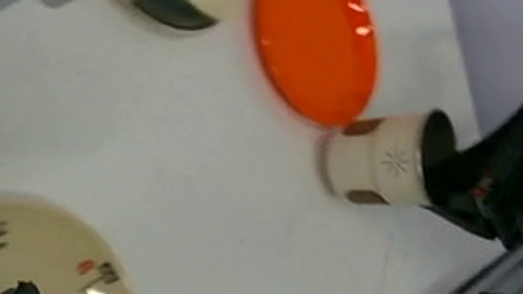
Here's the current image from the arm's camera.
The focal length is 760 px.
- Which half of the photo could be discarded by mistake without losing the cup, left or right?
- Left.
- Laying a cloth over one half of the frame, right or left, which half leaves the cup uncovered?
- Left.
